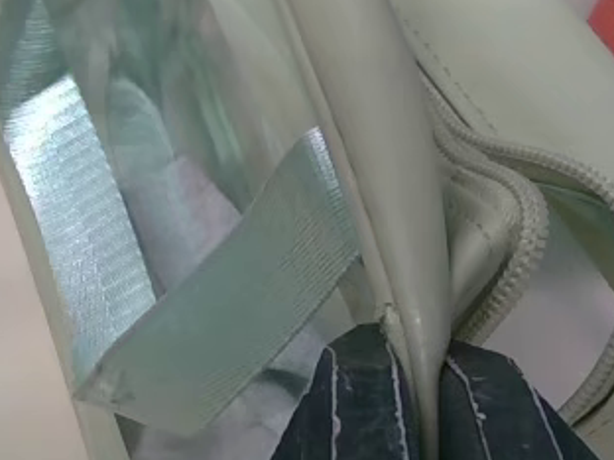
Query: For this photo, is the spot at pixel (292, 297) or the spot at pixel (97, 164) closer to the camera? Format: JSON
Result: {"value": "spot at pixel (292, 297)"}
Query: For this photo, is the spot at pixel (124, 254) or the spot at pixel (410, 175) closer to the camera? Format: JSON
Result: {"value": "spot at pixel (410, 175)"}
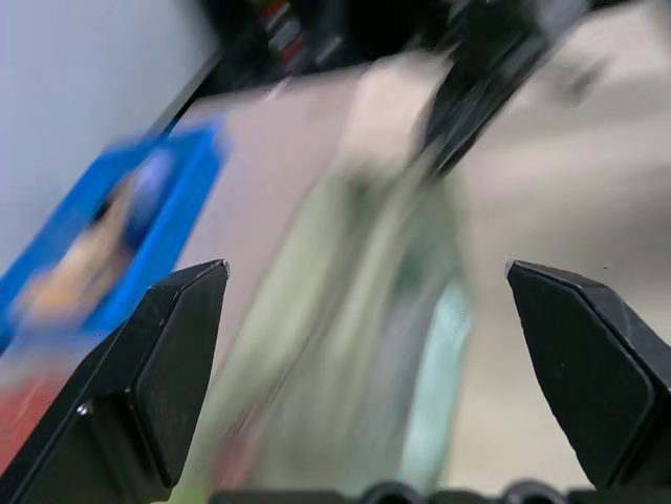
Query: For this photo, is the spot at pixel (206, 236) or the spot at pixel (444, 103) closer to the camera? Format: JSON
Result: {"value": "spot at pixel (444, 103)"}
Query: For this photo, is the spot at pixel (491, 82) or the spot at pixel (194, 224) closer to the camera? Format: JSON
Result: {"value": "spot at pixel (491, 82)"}
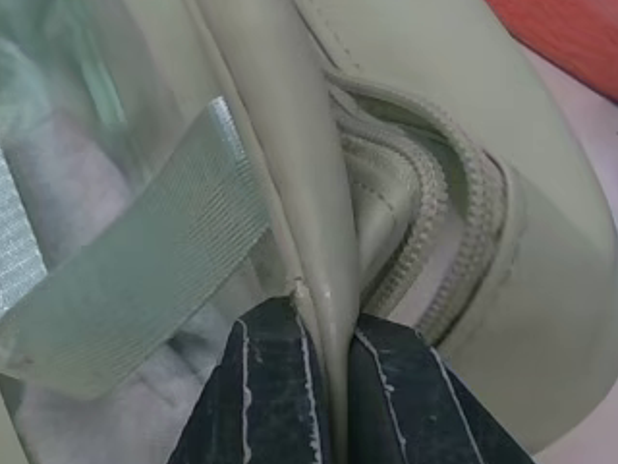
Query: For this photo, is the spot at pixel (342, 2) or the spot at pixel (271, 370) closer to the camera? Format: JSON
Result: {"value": "spot at pixel (271, 370)"}
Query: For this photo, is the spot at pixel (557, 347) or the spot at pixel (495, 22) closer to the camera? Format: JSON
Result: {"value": "spot at pixel (557, 347)"}
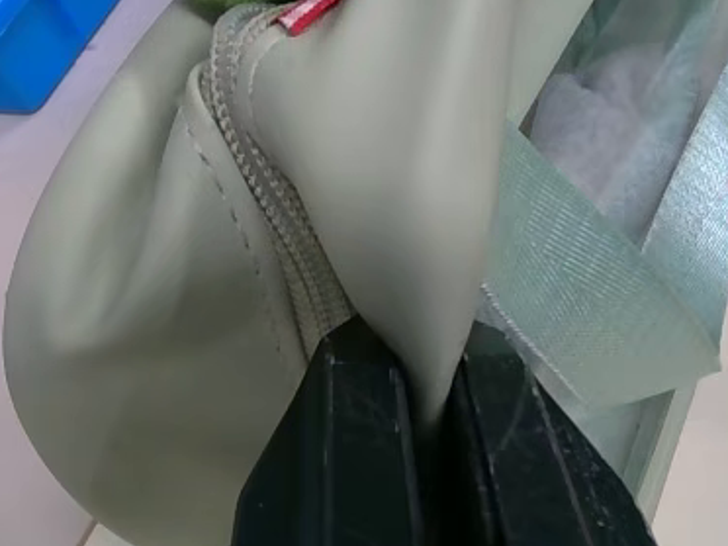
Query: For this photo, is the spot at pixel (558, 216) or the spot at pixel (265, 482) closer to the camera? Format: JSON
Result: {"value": "spot at pixel (265, 482)"}
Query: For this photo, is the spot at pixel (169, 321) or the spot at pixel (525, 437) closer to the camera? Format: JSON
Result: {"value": "spot at pixel (525, 437)"}
